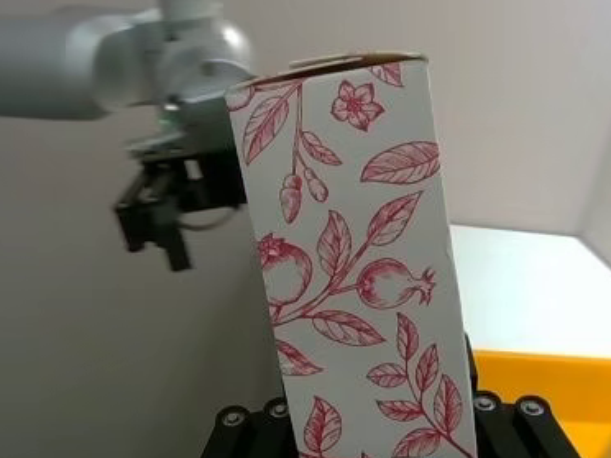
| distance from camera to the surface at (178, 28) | 41 centimetres |
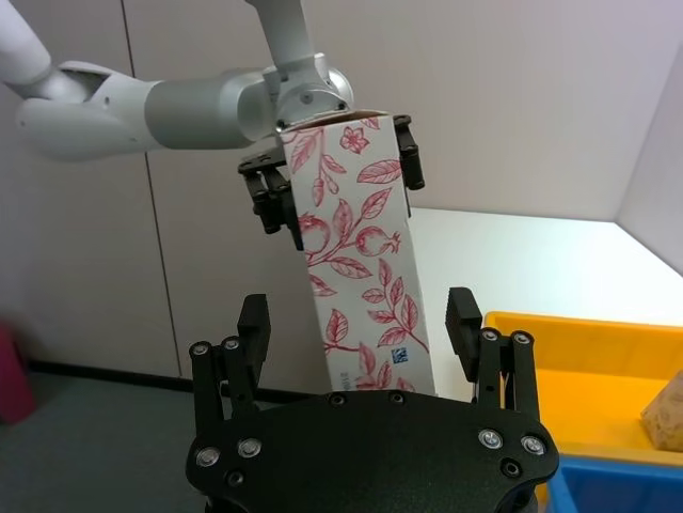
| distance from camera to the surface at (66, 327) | 124 centimetres |
